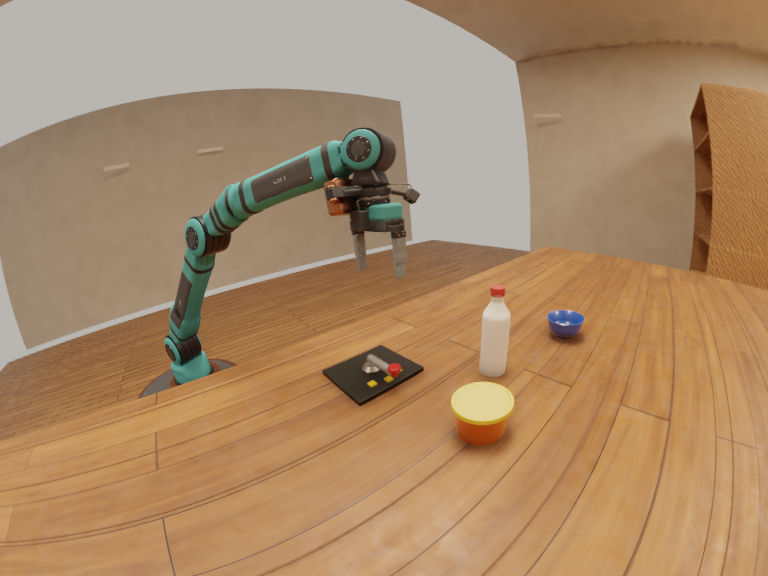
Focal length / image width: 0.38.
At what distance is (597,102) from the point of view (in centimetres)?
285.1

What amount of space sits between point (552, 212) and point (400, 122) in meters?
4.078

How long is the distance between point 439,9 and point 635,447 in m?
4.054

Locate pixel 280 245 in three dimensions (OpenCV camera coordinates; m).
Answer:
(-1.871, -0.768, 5.037)

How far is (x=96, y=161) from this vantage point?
8.688ft

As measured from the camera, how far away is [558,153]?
12.022ft

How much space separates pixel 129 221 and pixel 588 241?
7127 millimetres

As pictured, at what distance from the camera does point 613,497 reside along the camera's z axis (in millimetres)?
248

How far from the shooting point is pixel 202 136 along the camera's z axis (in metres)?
3.715

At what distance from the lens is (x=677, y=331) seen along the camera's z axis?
1.905ft

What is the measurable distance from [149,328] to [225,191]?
139.28 inches

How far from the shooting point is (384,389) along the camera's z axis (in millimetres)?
581

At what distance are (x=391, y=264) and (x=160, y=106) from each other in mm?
4823

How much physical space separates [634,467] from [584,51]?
17.031 feet

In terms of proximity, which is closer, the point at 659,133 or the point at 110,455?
the point at 110,455

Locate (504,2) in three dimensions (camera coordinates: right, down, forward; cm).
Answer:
(136.4, -323.2, 197.6)

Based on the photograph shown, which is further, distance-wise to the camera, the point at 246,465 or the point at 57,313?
the point at 57,313

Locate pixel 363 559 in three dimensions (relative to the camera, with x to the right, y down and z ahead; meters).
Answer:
(-0.025, 0.331, 0.248)

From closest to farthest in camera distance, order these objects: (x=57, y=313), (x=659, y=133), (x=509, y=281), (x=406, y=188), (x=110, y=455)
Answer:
(x=110, y=455), (x=509, y=281), (x=659, y=133), (x=57, y=313), (x=406, y=188)

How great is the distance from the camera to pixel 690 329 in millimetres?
566

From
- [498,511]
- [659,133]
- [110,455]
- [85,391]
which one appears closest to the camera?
[498,511]

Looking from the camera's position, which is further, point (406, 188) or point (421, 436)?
point (406, 188)

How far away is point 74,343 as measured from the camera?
243.9 cm
